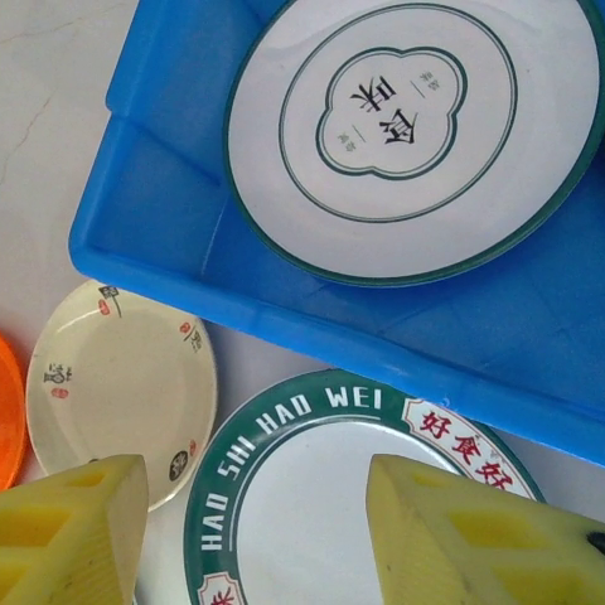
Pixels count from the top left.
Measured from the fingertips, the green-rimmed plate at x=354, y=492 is 6.7 inches away.
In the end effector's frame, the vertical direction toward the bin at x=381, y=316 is down.
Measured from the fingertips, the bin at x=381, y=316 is 6.9 inches away.
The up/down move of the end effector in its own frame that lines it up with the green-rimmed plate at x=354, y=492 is 4.8 inches down.
